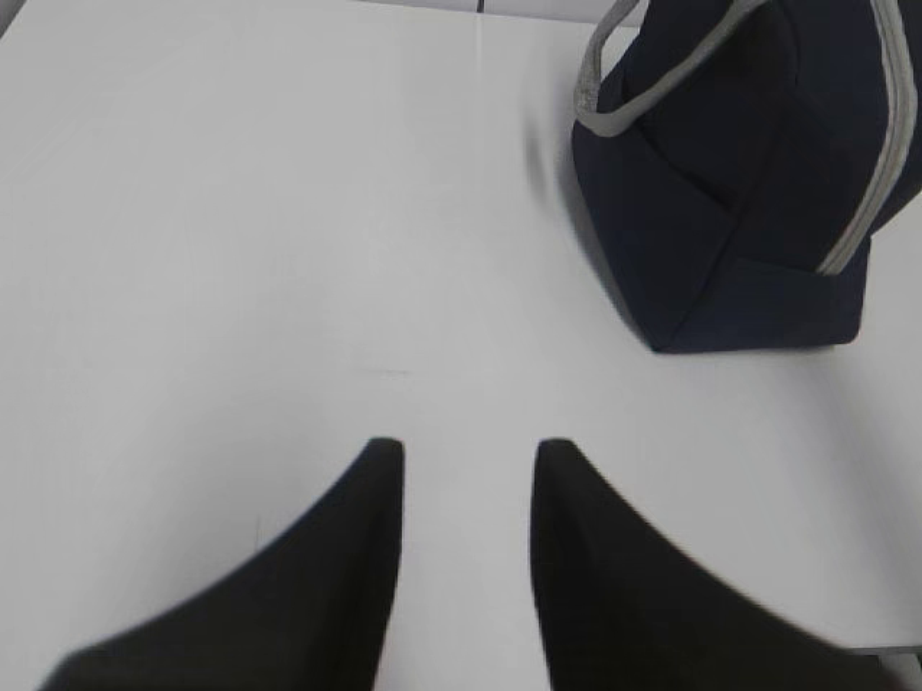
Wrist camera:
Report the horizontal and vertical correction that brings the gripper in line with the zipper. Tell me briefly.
Roughly 7.5 inches to the right and 2.9 inches up.
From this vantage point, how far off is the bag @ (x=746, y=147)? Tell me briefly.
About 13.6 inches from the camera.
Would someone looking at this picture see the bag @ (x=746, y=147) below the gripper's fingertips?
No.
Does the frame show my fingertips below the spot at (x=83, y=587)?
No.
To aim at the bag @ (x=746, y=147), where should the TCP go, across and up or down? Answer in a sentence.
Slide 5.3 inches to the right and 1.1 inches up.
